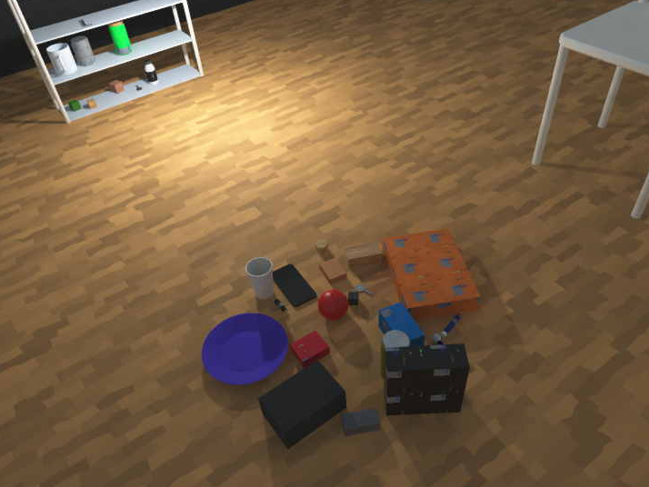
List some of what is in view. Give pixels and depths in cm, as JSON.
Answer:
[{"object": "box", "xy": [424, 379], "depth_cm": 113.3}, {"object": "plate", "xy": [244, 348], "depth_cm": 139.7}]

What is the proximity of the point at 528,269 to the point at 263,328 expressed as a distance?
0.781 metres

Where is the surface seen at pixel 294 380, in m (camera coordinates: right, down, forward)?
(-0.069, 0.320, 1.236)

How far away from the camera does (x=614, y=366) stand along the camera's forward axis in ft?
4.238

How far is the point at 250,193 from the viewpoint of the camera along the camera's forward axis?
1.899 meters

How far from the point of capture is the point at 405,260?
1524 mm

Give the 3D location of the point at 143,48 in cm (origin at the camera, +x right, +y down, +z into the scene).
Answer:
(-84.7, -91.0, 246.8)

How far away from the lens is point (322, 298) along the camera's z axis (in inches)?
55.94

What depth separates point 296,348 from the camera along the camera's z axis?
53.44 inches

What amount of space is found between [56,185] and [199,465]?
1.333 m

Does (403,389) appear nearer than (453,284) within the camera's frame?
Yes

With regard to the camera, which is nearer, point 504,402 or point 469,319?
point 504,402

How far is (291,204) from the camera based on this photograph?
72.20 inches

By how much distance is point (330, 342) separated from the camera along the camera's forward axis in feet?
4.584

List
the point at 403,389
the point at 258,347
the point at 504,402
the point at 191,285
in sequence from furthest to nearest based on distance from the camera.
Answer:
the point at 191,285 > the point at 258,347 > the point at 504,402 > the point at 403,389

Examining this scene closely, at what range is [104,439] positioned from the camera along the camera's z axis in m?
1.238

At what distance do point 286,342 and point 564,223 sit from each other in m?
0.954

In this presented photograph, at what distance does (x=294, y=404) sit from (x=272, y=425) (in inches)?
3.29
